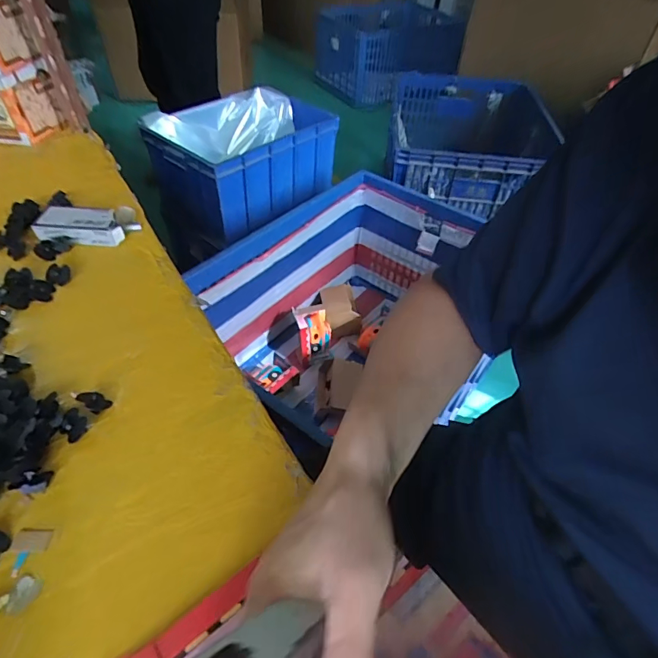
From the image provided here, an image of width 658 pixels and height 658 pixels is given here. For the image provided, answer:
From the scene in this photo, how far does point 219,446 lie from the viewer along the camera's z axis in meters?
0.418

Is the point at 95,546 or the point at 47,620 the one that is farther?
the point at 95,546

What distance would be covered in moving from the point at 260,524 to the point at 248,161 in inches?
42.40

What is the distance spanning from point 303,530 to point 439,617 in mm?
158

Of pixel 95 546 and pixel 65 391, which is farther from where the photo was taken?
pixel 65 391

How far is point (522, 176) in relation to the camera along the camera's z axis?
59.86 inches

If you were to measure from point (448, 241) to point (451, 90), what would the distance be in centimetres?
113.6

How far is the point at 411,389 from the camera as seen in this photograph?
0.326 meters

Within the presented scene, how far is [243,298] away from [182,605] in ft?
3.036

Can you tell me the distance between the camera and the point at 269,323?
1355mm

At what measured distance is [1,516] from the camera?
14.35 inches

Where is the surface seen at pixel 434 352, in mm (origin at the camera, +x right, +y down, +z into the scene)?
(85, 19, 356)

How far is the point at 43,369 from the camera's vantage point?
472 millimetres

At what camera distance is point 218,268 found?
3.475 ft

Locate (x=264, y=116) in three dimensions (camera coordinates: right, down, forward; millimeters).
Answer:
(-223, -735, 1521)

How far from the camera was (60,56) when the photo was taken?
2.566 ft

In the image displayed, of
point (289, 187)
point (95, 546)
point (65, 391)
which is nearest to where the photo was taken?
point (95, 546)

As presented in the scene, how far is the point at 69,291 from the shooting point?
21.89 inches

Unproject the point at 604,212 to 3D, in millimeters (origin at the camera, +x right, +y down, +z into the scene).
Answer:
(153, -65, 243)

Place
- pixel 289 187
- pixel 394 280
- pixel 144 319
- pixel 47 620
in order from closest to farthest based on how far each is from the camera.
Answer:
pixel 47 620, pixel 144 319, pixel 289 187, pixel 394 280

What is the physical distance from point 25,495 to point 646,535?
454 mm

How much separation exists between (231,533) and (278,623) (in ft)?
0.550

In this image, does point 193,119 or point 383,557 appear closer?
point 383,557
